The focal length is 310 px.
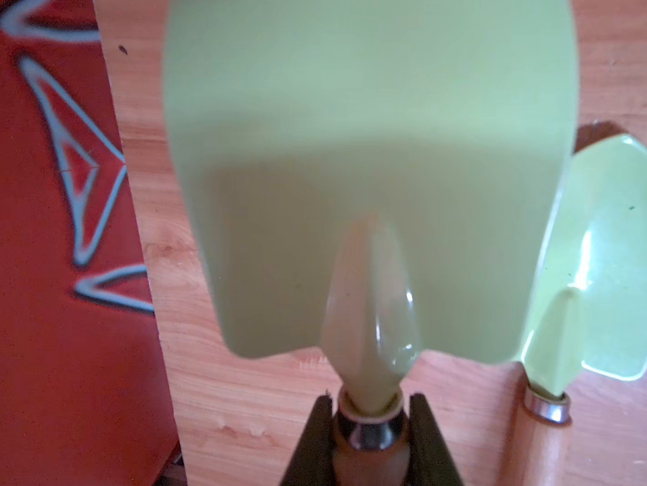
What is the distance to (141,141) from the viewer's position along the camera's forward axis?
17.0cm

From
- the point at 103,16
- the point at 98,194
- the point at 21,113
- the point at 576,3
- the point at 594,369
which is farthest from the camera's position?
the point at 98,194

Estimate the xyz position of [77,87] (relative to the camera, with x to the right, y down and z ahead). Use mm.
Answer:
(-140, -85, 200)

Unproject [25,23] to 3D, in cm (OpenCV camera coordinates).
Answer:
(-14.8, -10.4, 17.8)

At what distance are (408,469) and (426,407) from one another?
0.055ft

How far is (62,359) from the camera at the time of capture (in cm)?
21.0

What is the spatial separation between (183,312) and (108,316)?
0.071m

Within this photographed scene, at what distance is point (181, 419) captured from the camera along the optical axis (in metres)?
0.229

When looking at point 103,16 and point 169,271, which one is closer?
point 103,16

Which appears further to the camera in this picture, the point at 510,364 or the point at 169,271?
the point at 169,271

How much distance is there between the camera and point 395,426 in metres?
0.070

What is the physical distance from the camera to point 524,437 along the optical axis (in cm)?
13.7

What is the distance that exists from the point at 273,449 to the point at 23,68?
0.242 metres

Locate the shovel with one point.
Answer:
(368, 162)

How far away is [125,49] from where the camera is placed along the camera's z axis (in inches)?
6.21

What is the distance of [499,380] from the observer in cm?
14.2

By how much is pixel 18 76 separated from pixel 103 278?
4.38 inches

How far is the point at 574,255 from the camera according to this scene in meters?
0.113
